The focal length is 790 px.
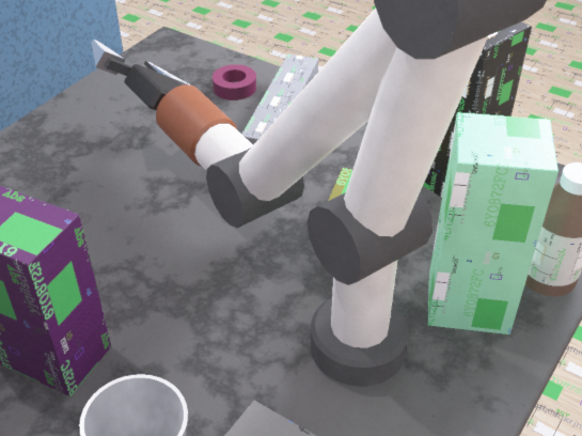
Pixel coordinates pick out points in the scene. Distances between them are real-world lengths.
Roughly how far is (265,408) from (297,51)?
7.634ft

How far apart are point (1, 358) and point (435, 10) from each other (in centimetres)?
50.9

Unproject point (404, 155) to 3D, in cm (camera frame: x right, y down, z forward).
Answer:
(7.5, -4.1, 53.2)

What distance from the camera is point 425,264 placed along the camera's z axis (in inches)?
32.54

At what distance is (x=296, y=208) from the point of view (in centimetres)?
89.1

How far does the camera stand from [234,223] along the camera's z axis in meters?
0.788

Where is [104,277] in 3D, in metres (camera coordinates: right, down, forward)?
(-0.193, 0.061, 0.812)

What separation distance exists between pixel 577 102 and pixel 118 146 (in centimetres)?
201.8

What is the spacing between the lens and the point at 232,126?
2.725ft

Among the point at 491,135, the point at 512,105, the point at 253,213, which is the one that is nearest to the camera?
the point at 491,135

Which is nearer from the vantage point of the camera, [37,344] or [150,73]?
[37,344]

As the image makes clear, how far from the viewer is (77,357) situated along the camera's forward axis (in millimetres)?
692

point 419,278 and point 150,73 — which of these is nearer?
point 419,278

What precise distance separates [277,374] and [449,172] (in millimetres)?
237

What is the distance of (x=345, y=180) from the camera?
2.907 ft

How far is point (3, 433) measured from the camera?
0.673m

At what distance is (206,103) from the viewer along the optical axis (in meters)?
0.837
